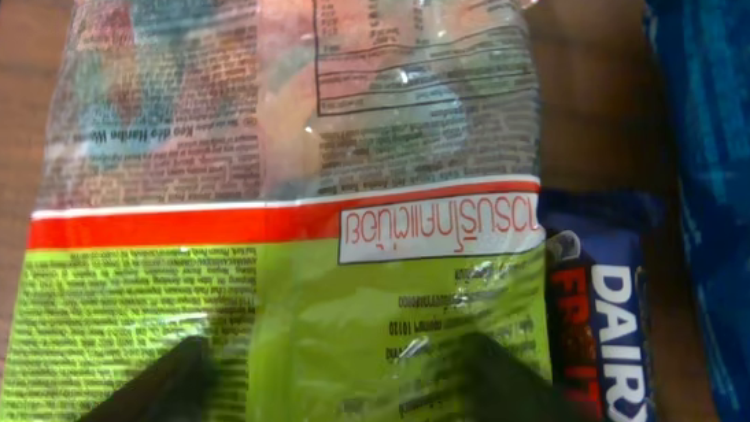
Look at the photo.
how far should the hand go to the side and up or down to be in front of the blue packet @ (717, 169)
(A) 0.09 meters right; 0.04 meters down
(B) 0.09 meters left; 0.04 meters up
(C) 0.09 meters right; 0.04 meters up
(D) 0.09 meters left; 0.04 meters down
Answer: C
How deep is the blue packet @ (717, 169) relative to the fingertips, in the gripper's pointing direction? Round it.
Answer: 0.03 meters
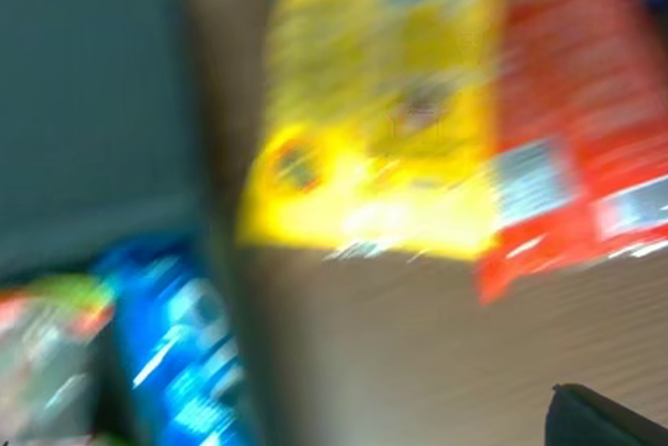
how far should the hand go to the side and up or down to be in front of the yellow packet @ (389, 90)
(A) 0.05 meters right; 0.02 meters down
(B) 0.05 meters right; 0.02 meters up
(C) 0.05 meters left; 0.02 meters down
(D) 0.05 meters left; 0.02 meters up
Answer: B
How deep is the yellow packet @ (389, 90) relative to the fingertips, in the gripper's pointing direction?
(A) 0.13 meters
(B) 0.18 meters
(C) 0.09 meters
Answer: B
